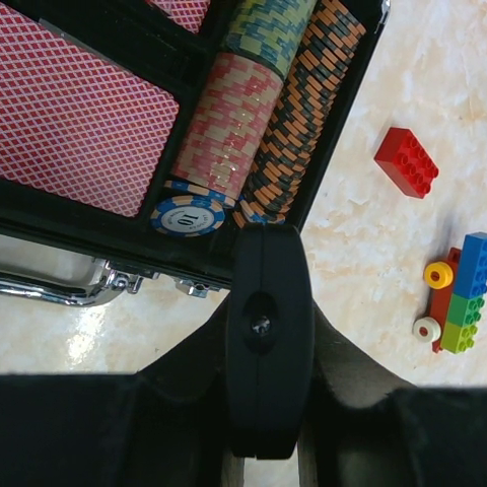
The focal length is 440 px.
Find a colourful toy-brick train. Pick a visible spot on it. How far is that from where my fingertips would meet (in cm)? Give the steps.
Where the fingertips would meet: at (270, 300), depth: about 14.9 cm
Colourful toy-brick train: at (458, 276), depth: about 45.0 cm
Forward = object depth - fingertip depth = 45.0 - 14.9 = 30.1 cm
Right of the fingertips: about 19.4 cm
Down from the fingertips: about 1.5 cm
Straight-line distance = sqrt(forward^2 + right^2 + down^2) = sqrt(30.1^2 + 19.4^2 + 1.5^2) = 35.8 cm
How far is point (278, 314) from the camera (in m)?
0.079
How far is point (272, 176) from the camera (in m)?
0.251
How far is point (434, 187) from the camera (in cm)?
43.4
